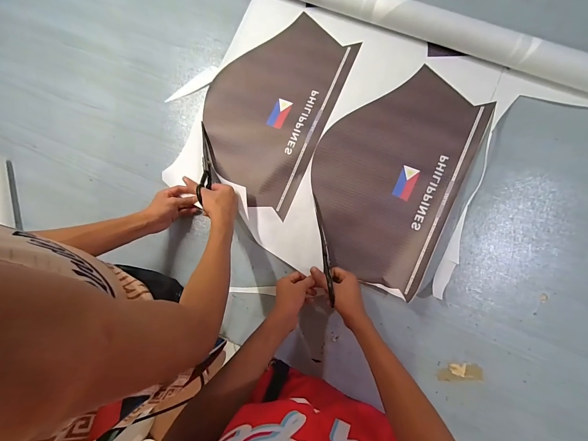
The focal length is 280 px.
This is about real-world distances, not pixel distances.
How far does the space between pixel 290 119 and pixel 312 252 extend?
322mm

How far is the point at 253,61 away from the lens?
71.2 centimetres

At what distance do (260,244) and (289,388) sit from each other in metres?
0.290

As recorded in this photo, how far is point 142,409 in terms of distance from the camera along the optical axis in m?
0.460

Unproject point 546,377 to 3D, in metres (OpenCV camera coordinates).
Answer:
(0.516, 0.322, 0.577)

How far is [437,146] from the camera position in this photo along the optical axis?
63.7 cm

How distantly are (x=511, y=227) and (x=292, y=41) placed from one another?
67.0 cm

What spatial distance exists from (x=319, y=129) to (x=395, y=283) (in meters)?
0.385

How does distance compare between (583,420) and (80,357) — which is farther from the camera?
(583,420)

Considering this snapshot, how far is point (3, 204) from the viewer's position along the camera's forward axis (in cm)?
71.1

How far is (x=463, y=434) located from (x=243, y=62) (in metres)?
0.970

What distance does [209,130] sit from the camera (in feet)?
2.244

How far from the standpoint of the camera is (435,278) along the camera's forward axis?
0.604 meters

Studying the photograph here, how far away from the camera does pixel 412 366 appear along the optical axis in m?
0.593

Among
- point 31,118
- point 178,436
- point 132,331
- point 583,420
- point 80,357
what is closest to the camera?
point 80,357

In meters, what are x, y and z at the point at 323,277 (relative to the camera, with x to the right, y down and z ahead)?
(0.058, 0.112, 0.553)

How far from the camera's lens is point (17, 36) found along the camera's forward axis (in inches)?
28.81

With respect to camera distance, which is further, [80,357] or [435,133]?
[435,133]

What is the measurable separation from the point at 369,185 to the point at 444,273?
0.814 feet

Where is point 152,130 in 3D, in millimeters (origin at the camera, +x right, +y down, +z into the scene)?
(-358, -226, 710)

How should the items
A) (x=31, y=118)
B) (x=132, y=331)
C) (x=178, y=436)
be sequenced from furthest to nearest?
(x=31, y=118) → (x=178, y=436) → (x=132, y=331)

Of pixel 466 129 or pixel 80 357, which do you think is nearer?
pixel 80 357

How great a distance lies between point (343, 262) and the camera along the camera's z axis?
630 mm
